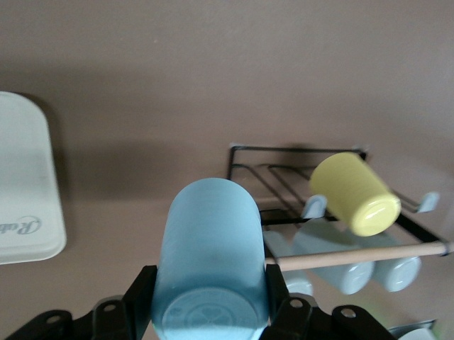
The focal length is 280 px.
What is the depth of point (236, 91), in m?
0.36
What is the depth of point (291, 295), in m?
0.12
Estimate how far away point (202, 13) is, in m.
0.31
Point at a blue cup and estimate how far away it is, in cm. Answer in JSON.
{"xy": [210, 295], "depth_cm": 11.9}
